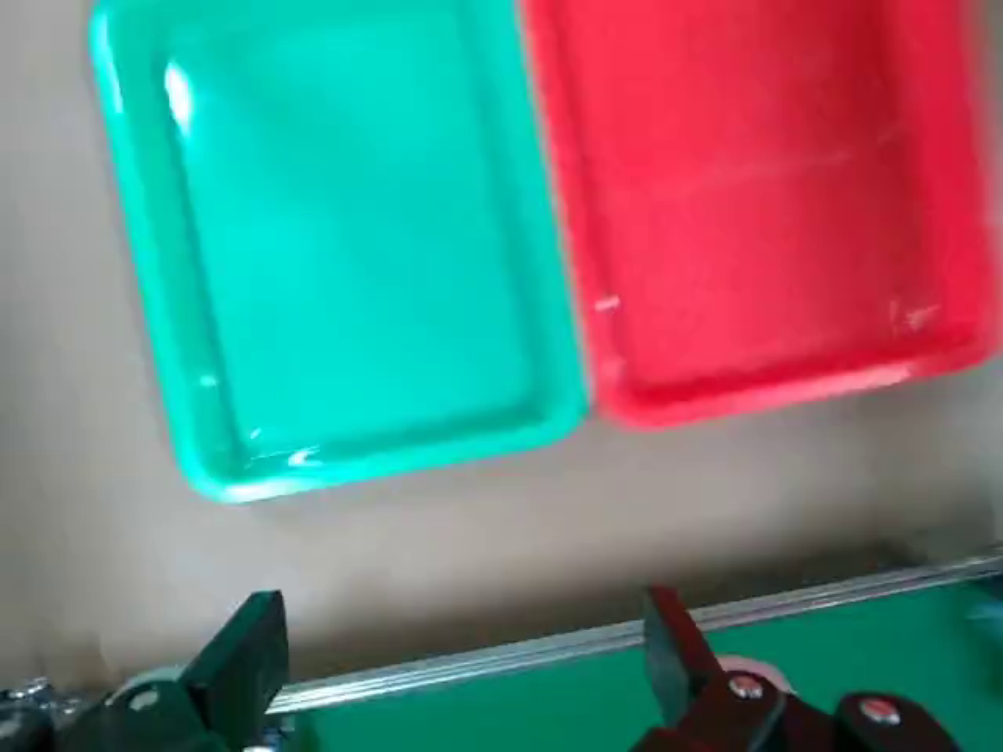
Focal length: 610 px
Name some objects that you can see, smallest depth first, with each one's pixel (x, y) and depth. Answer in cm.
1. red plastic tray: [767, 204]; 39.8 cm
2. green plastic tray: [343, 238]; 40.4 cm

